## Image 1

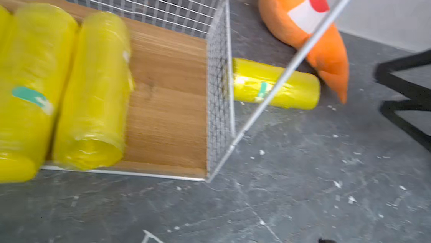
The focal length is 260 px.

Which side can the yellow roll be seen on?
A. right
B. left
B
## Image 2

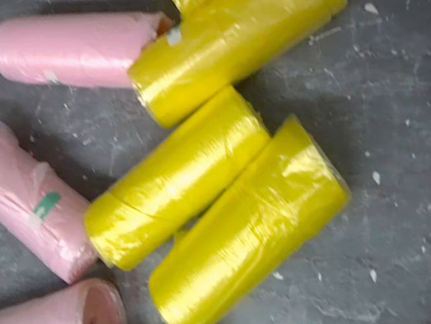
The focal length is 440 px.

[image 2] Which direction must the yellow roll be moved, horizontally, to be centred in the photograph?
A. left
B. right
A
